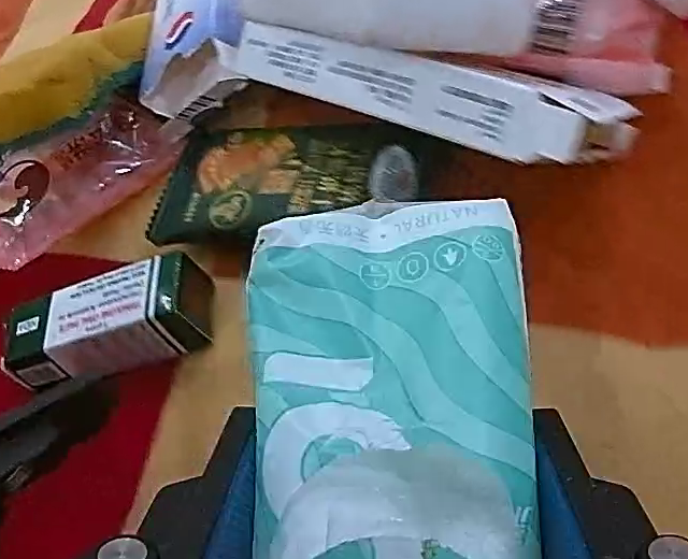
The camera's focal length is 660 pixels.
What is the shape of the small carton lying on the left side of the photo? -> The carton is an elongated rectangular box.
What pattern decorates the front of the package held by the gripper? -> Wavy stripes
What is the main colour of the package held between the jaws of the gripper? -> Teal
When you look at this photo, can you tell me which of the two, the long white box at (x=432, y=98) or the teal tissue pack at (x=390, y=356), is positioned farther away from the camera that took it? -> The long white box
